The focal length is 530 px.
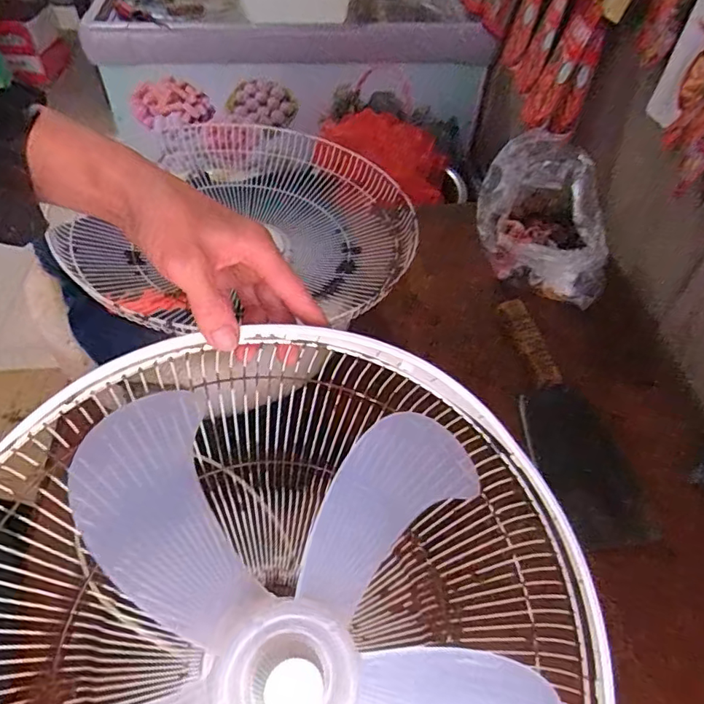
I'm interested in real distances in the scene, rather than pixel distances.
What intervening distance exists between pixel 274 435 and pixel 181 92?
3.847ft

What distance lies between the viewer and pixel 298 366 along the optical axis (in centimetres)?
42.4

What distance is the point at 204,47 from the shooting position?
4.134ft

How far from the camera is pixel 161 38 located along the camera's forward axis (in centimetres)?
123.6

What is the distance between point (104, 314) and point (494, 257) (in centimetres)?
54.4

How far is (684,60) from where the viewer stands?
2.039 ft

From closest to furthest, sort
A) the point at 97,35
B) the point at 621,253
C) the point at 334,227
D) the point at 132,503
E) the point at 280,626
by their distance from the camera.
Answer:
the point at 280,626, the point at 132,503, the point at 334,227, the point at 621,253, the point at 97,35

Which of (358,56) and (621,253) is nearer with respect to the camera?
(621,253)

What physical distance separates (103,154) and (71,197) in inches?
1.65

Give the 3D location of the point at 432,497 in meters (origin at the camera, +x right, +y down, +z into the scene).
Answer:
(0.067, 0.120, 0.442)

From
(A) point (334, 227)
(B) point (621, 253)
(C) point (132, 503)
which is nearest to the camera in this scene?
(C) point (132, 503)

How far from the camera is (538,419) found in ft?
2.17

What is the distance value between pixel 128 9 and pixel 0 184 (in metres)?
1.21

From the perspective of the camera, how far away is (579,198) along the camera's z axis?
777mm

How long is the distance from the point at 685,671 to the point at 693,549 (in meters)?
0.12

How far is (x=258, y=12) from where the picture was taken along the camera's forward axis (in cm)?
128.3

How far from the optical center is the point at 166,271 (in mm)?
336

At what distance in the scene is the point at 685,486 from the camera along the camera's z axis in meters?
0.60

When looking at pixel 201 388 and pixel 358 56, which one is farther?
pixel 358 56

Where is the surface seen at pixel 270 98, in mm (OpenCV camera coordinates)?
(-201, -626, 1320)

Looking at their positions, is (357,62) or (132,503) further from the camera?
(357,62)

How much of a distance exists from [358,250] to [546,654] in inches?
19.67

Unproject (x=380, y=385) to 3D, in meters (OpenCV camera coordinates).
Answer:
(0.023, 0.027, 0.434)
